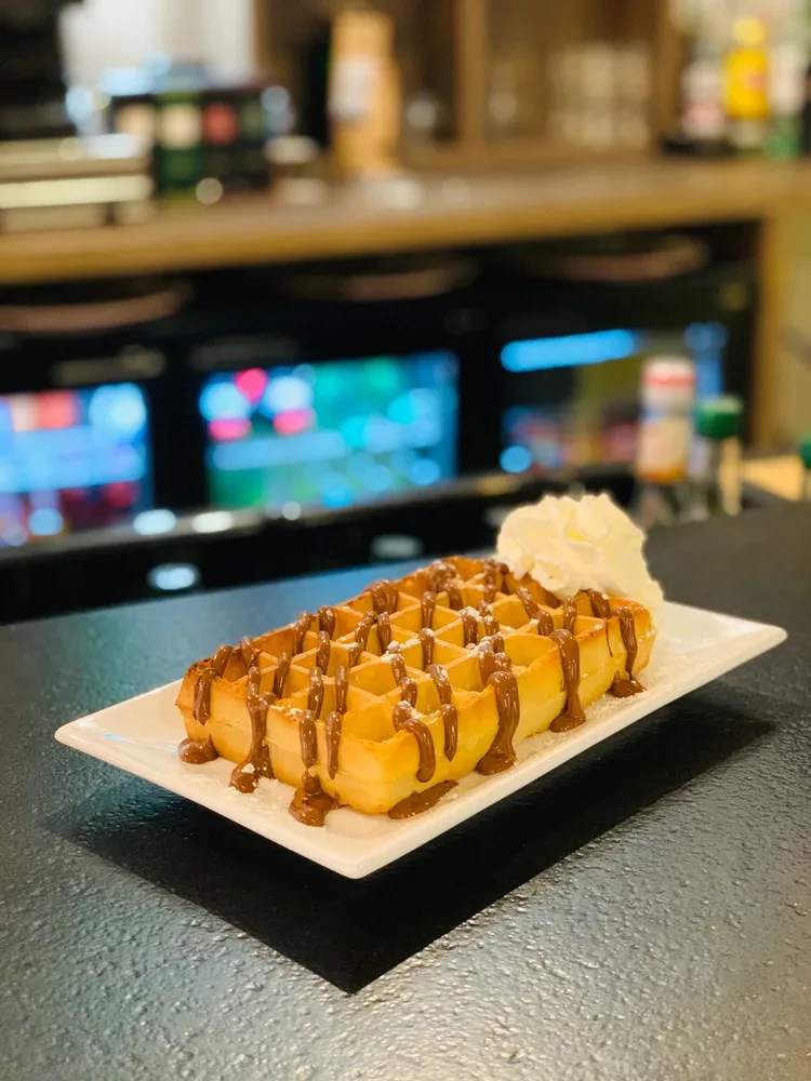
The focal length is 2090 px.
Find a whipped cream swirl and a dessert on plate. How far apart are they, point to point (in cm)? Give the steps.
Whipped cream swirl: pixel (579, 548), depth: about 79.8 cm
Dessert on plate: pixel (434, 668), depth: about 72.5 cm
Difference in the image plane: about 7.0 cm
Depth difference = 79.8 - 72.5 = 7.3 cm
Total distance = sqrt(difference in the image plane^2 + depth difference^2) = sqrt(7.0^2 + 7.3^2) = 10.1 cm
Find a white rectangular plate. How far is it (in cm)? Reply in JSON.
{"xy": [381, 836], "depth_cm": 68.1}
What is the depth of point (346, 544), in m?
1.06
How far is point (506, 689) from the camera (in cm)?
72.0
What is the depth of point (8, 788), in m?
0.74
